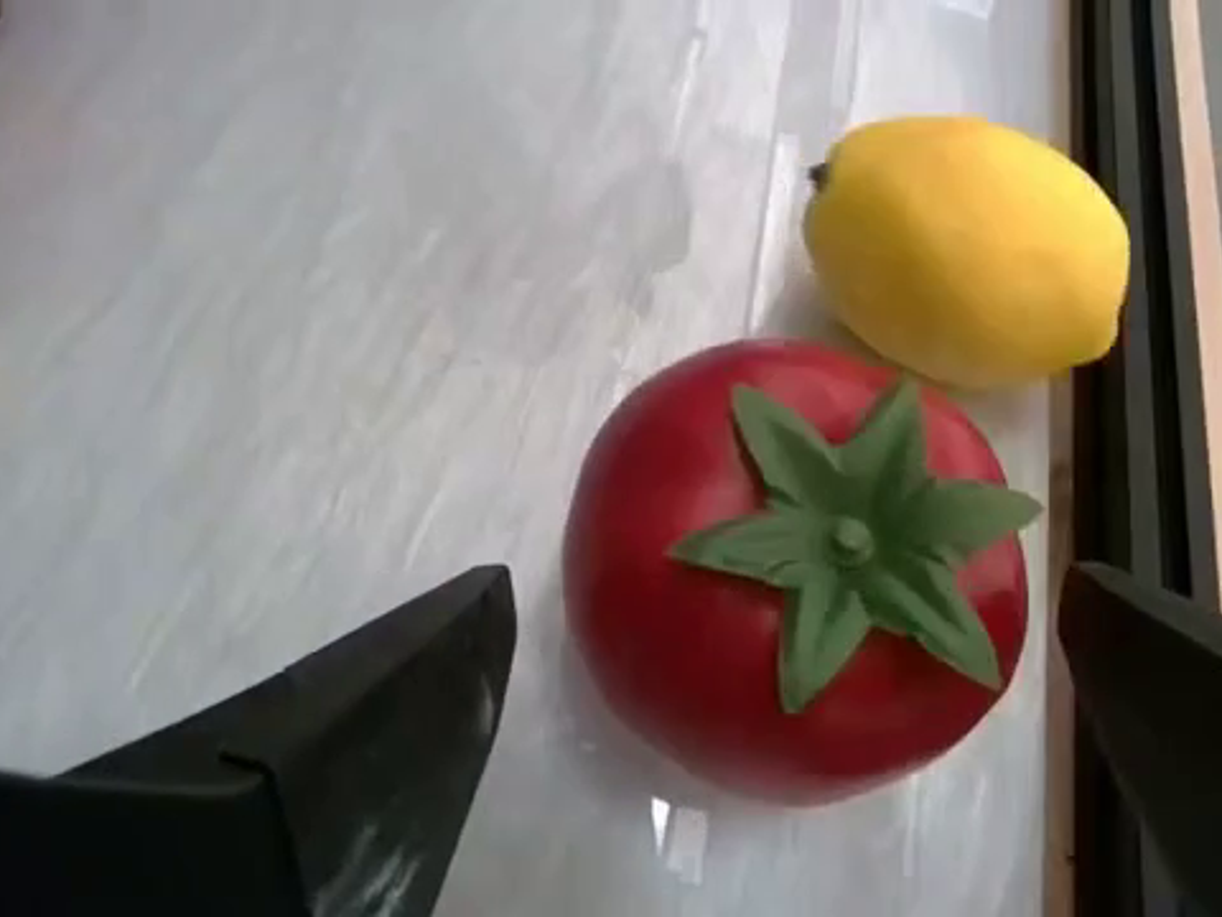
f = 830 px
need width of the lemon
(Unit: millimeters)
64 millimeters
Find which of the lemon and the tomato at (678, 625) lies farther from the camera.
the lemon
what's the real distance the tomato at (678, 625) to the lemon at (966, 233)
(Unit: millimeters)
98 millimeters
